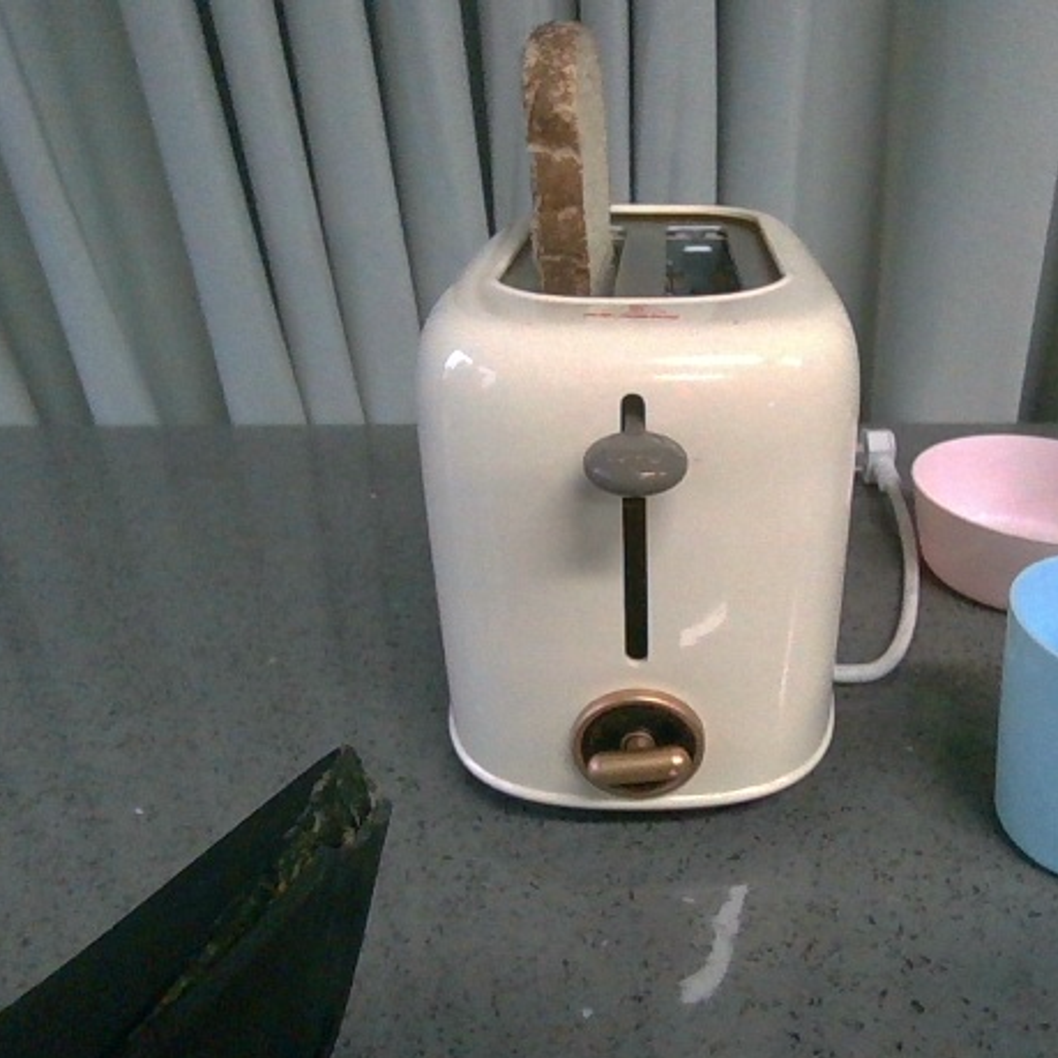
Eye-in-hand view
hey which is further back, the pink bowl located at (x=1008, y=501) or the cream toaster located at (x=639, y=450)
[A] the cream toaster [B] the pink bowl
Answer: [B]
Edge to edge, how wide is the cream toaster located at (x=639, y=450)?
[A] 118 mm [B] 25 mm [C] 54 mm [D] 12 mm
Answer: [A]
